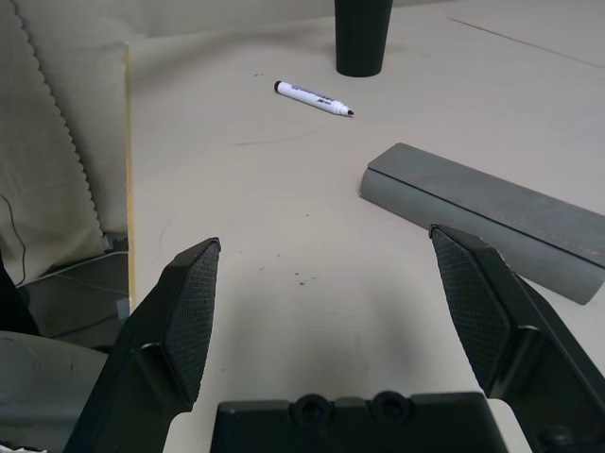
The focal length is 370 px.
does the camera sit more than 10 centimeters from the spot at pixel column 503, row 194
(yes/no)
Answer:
Yes.
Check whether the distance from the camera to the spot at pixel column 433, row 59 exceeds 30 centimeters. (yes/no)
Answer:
Yes.
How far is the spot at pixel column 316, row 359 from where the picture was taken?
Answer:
Approx. 18.9 centimeters.
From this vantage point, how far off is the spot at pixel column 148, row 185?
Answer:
Approx. 29.5 centimeters.
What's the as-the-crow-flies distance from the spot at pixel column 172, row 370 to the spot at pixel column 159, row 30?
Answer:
Approx. 98.2 centimeters.
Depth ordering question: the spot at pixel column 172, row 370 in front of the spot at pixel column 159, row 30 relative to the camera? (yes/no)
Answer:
Yes.
